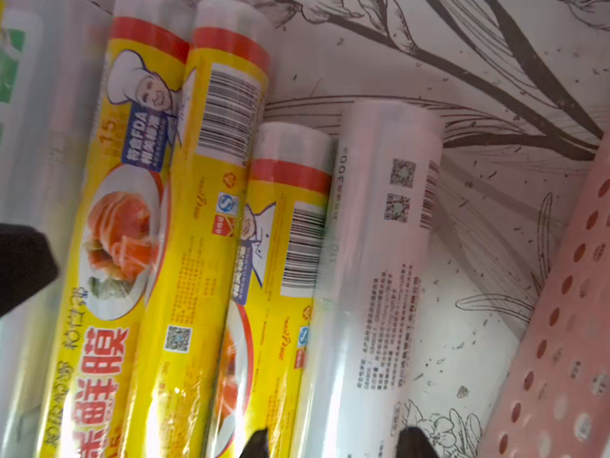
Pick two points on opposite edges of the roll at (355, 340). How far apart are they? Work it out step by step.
True size ~ 4.4 cm
Edge pixels: (311, 333), (412, 349)
Size in pixels = sqrt((412 - 311)**2 + (349 - 333)**2) = 102 px
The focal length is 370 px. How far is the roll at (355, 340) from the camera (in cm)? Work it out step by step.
Depth = focal length * true size / size in pixels = 370 * 4.4 / 102 = 16.0 cm
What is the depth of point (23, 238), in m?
0.09
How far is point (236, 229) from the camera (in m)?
0.17
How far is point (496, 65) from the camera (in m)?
0.19
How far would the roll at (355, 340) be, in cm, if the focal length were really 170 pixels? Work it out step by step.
Depth = focal length * true size / size in pixels = 170 * 4.4 / 102 = 7.3 cm
